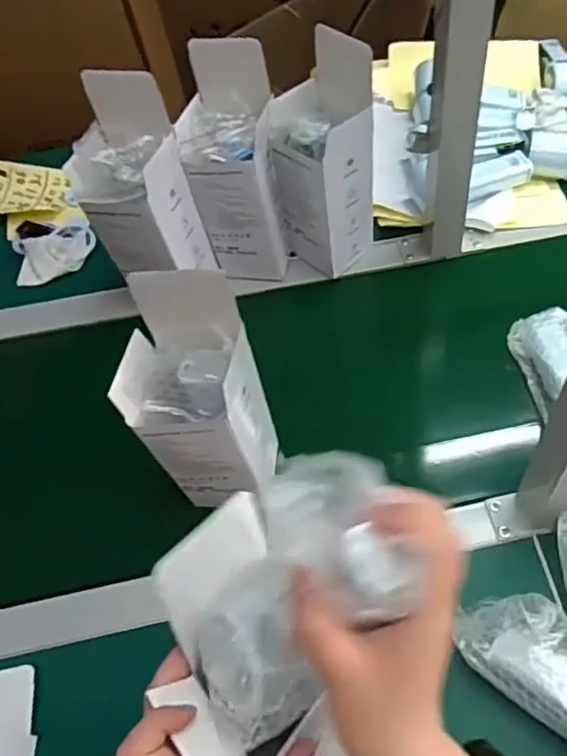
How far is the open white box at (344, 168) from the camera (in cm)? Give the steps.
Endpoints: (320, 23), (320, 272)
Physical span ≈ 26.1 cm
Span in pixels = 272 − 23 = 249 px
Focal length ≈ 630 px
Depth = focal length × physical span / span in pixels = 630 × 26.1 / 249 = 66.0 cm
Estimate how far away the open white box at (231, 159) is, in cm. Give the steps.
Endpoints: (216, 38), (239, 277)
Physical span ≈ 25.2 cm
Span in pixels = √((239 − 216)² + (277 − 38)²) = 240 px
Depth = focal length × physical span / span in pixels = 630 × 25.2 / 240 = 66.2 cm
